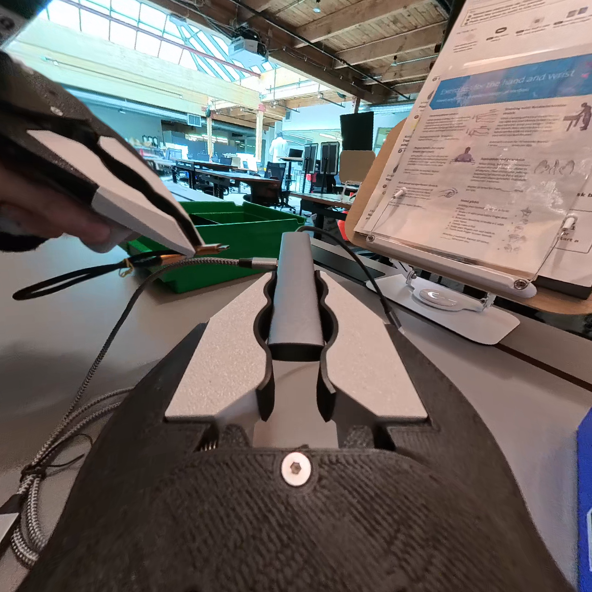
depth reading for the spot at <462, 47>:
0.39 m
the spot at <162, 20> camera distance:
4.72 m
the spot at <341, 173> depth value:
2.04 m
